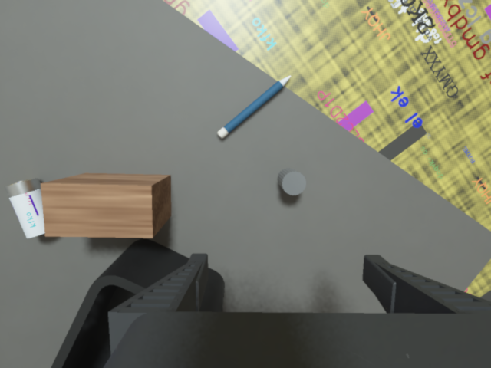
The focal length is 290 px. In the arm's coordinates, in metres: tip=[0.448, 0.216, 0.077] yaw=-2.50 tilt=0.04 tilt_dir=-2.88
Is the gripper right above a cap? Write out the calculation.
Cap: pixel (291, 181)
Where the gripper would land: (264, 211)
Error right in the picture ≈ 0.021 m
Error up in the picture ≈ 0.035 m
Picture right, in the arm's axes = (cos(yaw), sin(yaw)) = (cos(-2.50), sin(-2.50)) = (-0.801, -0.598)
Picture up, in the arm's axes = (-sin(yaw), cos(yaw)) = (0.598, -0.801)
Move = error right × picture right + error up × picture up = 0.021 × (-0.801, -0.598) + 0.035 × (0.598, -0.801) = (0.004, -0.041) m
New position = tip + move = (0.448, 0.216) + (0.004, -0.041) = (0.452, 0.175) m
Distance to move = √(0.004² + (-0.041)²) = 0.041 m
Lined up (within 0.02 m)? 0.041 ≥ 0.02, so no
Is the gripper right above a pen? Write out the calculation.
Pen: pixel (252, 107)
Where the gripper would land: (264, 211)
Error right in the picture ≈ -0.012 m
Error up in the picture ≈ 0.100 m
Picture right, in the arm's axes = (cos(yaw), sin(yaw)) = (cos(-2.50), sin(-2.50)) = (-0.801, -0.598)
Picture up, in the arm's axes = (-sin(yaw), cos(yaw)) = (0.598, -0.801)
Move = error right × picture right + error up × picture up = -0.012 × (-0.801, -0.598) + 0.100 × (0.598, -0.801) = (0.069, -0.073) m
New position = tip + move = (0.448, 0.216) + (0.069, -0.073) = (0.517, 0.143) m
Distance to move = √(0.069² + (-0.073)²) = 0.100 m
Lined up (within 0.02 m)? 0.100 ≥ 0.02, so no
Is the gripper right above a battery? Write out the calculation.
Battery: pixel (28, 205)
Where the gripper would land: (264, 211)
Error right in the picture ≈ -0.213 m
Error up in the picture ≈ 0.013 m
Picture right, in the arm's axes = (cos(yaw), sin(yaw)) = (cos(-2.50), sin(-2.50)) = (-0.801, -0.598)
Picture up, in the arm's axes = (-sin(yaw), cos(yaw)) = (0.598, -0.801)
Move = error right × picture right + error up × picture up = -0.213 × (-0.801, -0.598) + 0.013 × (0.598, -0.801) = (0.178, 0.117) m
New position = tip + move = (0.448, 0.216) + (0.178, 0.117) = (0.626, 0.333) m
Distance to move = √(0.178² + 0.117²) = 0.213 m
Lined up (within 0.02 m)? 0.213 ≥ 0.02, so no
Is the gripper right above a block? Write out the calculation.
Block: pixel (107, 205)
Where the gripper would land: (264, 211)
Error right in the picture ≈ -0.125 m
Error up in the picture ≈ 0.022 m
Picture right, in the arm's axes = (cos(yaw), sin(yaw)) = (cos(-2.50), sin(-2.50)) = (-0.801, -0.598)
Picture up, in the arm's axes = (-sin(yaw), cos(yaw)) = (0.598, -0.801)
Move = error right × picture right + error up × picture up = -0.125 × (-0.801, -0.598) + 0.022 × (0.598, -0.801) = (0.113, 0.057) m
New position = tip + move = (0.448, 0.216) + (0.113, 0.057) = (0.561, 0.273) m
Distance to move = √(0.113² + 0.057²) = 0.127 m
Lined up (within 0.02 m)? 0.127 ≥ 0.02, so no
